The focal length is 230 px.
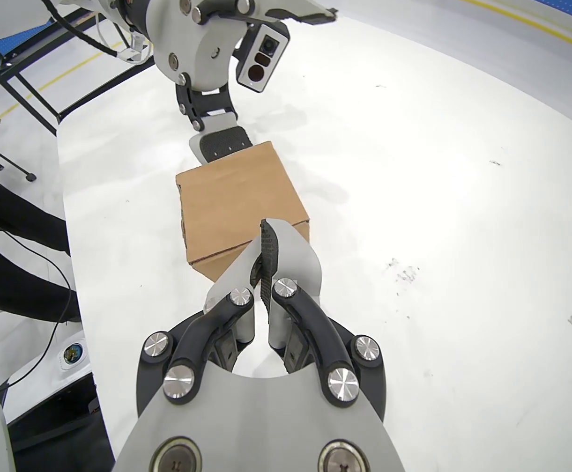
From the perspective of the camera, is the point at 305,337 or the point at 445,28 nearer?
the point at 305,337

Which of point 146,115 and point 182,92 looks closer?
point 182,92

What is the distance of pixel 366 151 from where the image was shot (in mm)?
260

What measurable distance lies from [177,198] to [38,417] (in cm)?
70.2

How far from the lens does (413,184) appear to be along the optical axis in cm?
23.6

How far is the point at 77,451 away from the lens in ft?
1.454

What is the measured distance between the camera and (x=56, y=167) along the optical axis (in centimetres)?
134.1

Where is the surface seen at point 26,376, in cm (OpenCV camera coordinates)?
(-66.0, 36.2, 48.4)

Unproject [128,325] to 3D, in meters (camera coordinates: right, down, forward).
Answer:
(-0.152, 0.086, 0.204)

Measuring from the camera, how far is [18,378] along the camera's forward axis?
0.489 m

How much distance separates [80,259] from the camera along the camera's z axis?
24.4cm

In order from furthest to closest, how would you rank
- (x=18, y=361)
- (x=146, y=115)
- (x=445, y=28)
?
(x=445, y=28), (x=18, y=361), (x=146, y=115)

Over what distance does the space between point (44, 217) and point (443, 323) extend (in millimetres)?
1119

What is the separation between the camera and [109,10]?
152 millimetres

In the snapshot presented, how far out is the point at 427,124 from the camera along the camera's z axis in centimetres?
26.8

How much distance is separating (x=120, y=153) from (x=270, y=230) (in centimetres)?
33.8

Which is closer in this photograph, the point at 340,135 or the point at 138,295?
the point at 138,295

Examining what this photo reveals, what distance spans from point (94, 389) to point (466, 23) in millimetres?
2809

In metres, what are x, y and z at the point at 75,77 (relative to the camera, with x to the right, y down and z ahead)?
(-1.974, -1.490, 1.823)

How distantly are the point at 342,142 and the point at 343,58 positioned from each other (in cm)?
18.5

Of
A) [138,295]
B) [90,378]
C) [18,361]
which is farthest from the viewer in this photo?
[18,361]

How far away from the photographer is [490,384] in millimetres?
156

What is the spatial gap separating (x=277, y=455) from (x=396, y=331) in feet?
0.519
